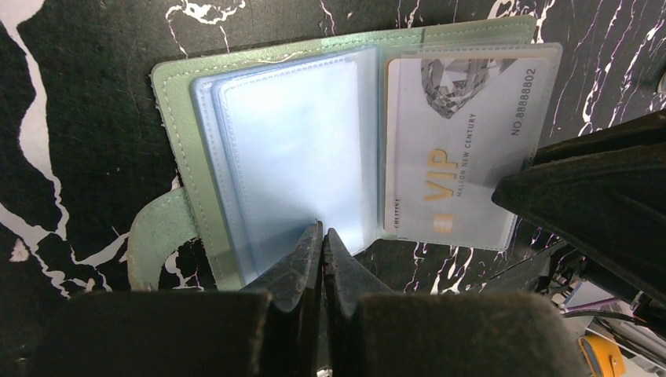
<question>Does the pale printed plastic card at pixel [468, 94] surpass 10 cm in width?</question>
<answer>No</answer>
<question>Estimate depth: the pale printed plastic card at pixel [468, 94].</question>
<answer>12 cm</answer>
